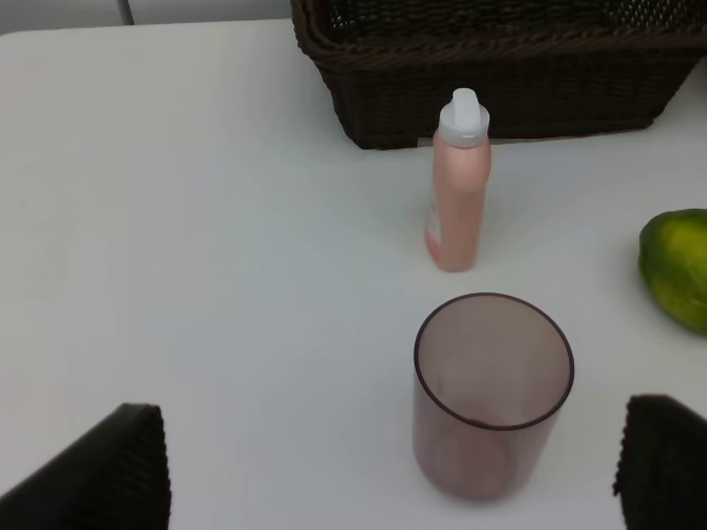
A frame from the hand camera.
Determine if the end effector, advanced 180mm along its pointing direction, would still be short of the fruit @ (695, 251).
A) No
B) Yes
B
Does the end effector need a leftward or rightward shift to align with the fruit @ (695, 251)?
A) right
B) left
A
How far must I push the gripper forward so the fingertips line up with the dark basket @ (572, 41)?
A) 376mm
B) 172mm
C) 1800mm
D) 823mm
A
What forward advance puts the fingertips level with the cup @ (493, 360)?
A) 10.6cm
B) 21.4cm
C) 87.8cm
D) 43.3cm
B
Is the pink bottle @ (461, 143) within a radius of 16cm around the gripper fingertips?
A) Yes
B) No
B
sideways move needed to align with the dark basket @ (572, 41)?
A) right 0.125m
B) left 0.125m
A
